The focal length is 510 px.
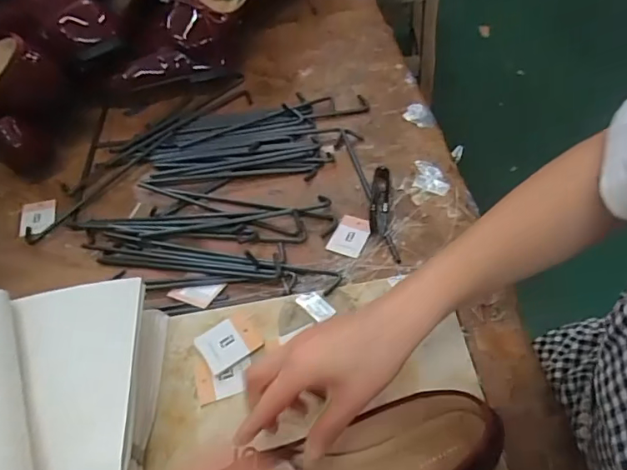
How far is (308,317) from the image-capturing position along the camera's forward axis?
49.4 cm

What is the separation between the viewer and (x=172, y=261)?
22.19 inches

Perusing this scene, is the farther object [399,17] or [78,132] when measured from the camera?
[399,17]

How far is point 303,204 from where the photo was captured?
598 mm

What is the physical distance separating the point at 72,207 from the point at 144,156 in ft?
0.358

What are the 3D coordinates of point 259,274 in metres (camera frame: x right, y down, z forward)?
(-0.055, 0.041, 0.531)

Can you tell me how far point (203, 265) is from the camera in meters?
0.553

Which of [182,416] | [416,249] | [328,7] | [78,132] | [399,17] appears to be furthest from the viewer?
[399,17]

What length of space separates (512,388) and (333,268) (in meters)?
0.208

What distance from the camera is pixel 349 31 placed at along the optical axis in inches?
32.39

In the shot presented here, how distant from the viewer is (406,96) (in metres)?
0.713

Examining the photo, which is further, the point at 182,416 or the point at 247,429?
the point at 182,416

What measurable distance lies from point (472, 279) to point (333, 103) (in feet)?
1.394

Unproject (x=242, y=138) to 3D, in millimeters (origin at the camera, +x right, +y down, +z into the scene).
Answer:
(-94, -128, 683)

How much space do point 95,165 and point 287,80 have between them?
29.3cm

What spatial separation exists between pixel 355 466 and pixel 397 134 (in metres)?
0.416

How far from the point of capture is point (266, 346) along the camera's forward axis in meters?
0.472

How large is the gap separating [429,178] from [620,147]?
26.4 cm

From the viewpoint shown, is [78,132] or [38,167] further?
[78,132]

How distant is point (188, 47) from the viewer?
68.8 centimetres

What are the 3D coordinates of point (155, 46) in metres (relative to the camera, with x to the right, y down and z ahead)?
(-0.213, -0.256, 0.704)

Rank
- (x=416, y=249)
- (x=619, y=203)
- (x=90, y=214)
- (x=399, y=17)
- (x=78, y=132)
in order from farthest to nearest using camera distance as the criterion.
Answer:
(x=399, y=17)
(x=78, y=132)
(x=90, y=214)
(x=416, y=249)
(x=619, y=203)

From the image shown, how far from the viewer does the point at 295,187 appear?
0.619 meters
